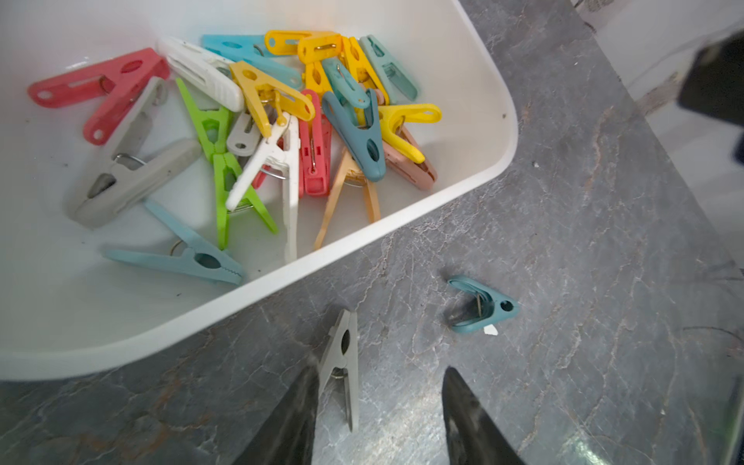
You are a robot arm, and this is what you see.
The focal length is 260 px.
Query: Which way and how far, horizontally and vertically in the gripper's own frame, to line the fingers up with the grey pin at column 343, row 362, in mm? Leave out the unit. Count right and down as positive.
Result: (-19, 38)
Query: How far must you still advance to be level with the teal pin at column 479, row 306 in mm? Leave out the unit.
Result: 74
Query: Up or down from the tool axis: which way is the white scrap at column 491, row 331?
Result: down
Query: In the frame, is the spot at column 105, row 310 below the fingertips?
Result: no
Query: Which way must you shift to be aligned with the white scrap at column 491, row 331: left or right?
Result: right
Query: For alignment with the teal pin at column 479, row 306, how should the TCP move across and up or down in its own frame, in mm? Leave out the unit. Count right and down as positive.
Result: (70, 36)
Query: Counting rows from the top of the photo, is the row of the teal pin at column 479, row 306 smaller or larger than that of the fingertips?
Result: smaller
